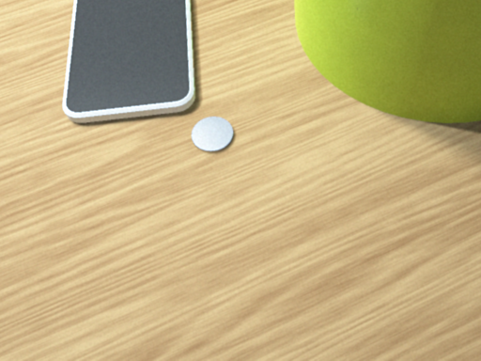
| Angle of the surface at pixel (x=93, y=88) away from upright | 90° |
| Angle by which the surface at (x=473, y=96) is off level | 88° |
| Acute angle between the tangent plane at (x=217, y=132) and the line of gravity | 90° |
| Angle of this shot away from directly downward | 30° |
